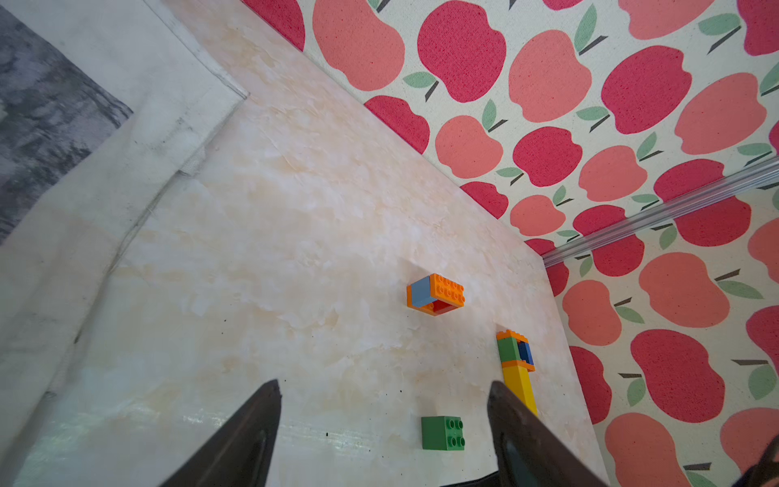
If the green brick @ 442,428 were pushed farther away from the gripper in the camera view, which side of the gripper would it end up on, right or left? right
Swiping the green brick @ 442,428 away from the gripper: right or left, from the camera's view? right
